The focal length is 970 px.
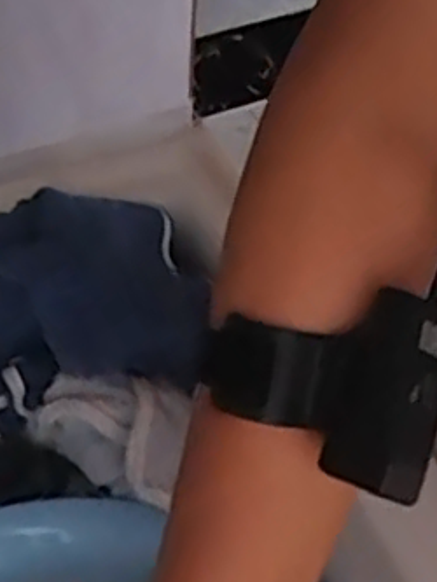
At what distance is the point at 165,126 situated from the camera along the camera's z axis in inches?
67.95

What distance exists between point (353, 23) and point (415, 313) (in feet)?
0.355

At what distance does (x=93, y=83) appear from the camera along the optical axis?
1584mm

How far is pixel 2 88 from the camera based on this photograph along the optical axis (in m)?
1.491

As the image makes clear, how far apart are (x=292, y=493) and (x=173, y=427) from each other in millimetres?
189

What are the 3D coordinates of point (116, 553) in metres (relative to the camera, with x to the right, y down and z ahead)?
(-0.057, 0.145, 0.567)

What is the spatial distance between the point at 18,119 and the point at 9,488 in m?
1.073

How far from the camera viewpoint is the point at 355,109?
356 mm

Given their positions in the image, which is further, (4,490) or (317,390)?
(4,490)

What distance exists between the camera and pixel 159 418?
0.554 meters

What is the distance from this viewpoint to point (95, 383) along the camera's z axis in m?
0.551

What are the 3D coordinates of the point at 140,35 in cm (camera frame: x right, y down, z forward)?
(-12.8, -41.9, 157.0)

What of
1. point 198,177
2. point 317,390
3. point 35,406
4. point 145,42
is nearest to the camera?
point 317,390

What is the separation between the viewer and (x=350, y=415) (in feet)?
1.145

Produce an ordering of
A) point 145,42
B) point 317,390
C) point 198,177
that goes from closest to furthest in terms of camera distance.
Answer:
point 317,390
point 198,177
point 145,42

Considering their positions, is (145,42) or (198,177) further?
(145,42)

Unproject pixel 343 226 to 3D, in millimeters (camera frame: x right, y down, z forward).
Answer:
(48, -25, 372)

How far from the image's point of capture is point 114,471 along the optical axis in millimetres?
567

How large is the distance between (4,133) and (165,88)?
293 millimetres

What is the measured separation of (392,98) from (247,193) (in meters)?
0.070

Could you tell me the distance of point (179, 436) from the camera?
21.75 inches

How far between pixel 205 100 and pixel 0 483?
137.6cm

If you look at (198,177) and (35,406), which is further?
(198,177)
